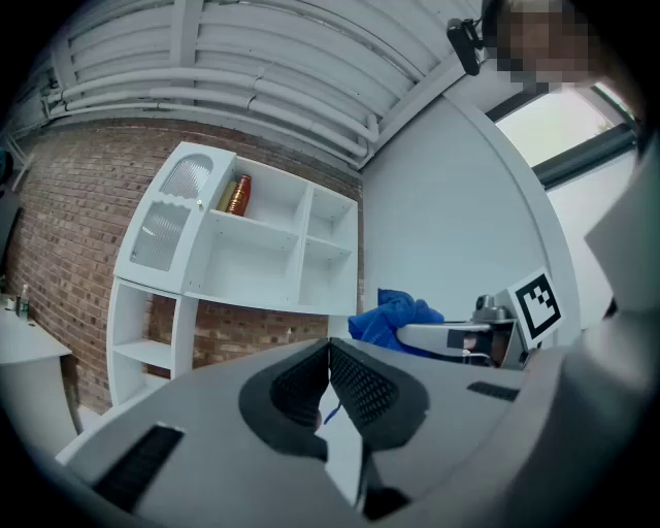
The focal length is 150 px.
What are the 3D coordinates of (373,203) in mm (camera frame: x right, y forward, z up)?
(391, 1289, 516)

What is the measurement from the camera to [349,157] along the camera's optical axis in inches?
48.32

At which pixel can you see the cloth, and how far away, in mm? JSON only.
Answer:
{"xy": [394, 318], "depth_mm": 170}

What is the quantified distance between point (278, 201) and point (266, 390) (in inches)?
38.95

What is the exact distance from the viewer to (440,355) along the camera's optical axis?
138 mm

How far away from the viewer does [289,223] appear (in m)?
0.926

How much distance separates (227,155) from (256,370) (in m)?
0.862

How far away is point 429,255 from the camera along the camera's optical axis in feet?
2.623

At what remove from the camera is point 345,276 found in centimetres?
80.9

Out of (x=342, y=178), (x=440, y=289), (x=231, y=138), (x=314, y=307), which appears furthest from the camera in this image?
(x=342, y=178)

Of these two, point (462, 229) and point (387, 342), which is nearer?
point (387, 342)

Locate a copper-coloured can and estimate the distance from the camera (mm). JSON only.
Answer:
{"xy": [238, 194], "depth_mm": 644}

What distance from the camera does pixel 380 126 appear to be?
1.155m

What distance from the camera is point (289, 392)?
6.3 centimetres

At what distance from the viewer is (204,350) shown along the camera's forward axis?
0.597m

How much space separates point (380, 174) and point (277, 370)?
1.563m

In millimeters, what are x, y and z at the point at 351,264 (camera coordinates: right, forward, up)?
(112, 792, -11)

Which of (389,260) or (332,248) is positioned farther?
(389,260)

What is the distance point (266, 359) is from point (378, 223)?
4.120ft
